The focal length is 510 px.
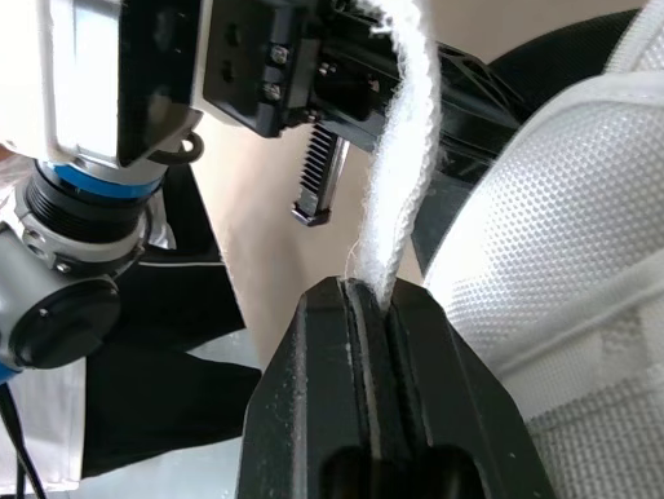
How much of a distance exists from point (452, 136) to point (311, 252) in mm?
139

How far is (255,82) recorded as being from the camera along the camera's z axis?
0.134 metres

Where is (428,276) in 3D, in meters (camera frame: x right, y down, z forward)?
(0.021, 0.006, 0.112)

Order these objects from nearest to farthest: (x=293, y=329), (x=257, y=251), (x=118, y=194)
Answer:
(x=293, y=329), (x=118, y=194), (x=257, y=251)

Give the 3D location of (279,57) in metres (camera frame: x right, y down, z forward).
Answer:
(-0.014, -0.049, 0.130)

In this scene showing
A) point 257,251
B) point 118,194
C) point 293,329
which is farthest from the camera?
point 257,251

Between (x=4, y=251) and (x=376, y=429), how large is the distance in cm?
24.2

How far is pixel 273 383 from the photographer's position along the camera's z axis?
65mm

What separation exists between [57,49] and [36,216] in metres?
0.151

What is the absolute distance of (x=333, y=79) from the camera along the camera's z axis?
0.141 meters

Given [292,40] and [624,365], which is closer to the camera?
[624,365]

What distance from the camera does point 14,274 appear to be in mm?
235

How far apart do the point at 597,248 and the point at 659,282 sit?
0.013m

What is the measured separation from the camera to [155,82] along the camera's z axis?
0.377 feet

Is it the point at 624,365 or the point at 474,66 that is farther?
the point at 474,66

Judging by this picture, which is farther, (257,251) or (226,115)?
(257,251)

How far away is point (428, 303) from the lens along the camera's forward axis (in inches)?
3.11

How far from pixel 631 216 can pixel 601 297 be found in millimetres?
14

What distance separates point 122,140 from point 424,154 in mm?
66

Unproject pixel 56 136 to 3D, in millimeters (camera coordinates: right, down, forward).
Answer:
(-60, -25, 108)

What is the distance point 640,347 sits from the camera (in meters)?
0.075

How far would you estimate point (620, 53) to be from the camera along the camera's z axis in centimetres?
9.4

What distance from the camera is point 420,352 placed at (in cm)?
6.6
